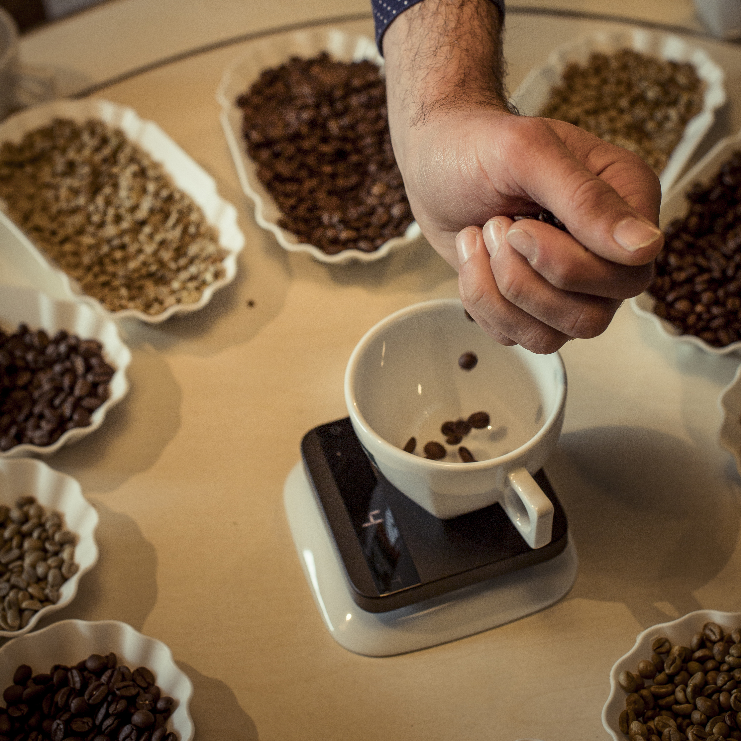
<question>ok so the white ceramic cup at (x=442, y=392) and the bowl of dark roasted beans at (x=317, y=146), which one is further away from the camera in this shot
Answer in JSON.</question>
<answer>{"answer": "bowl of dark roasted beans"}</answer>
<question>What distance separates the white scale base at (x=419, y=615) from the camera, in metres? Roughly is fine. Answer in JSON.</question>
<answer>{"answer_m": 0.49}</answer>
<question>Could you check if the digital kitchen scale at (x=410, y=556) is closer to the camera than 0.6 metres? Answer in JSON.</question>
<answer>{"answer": true}</answer>
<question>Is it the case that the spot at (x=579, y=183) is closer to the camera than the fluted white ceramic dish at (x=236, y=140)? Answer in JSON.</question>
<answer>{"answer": true}</answer>
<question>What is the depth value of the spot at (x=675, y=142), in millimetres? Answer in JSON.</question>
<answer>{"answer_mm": 671}</answer>
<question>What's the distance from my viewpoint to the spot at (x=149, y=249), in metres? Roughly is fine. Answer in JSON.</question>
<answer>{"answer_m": 0.63}</answer>
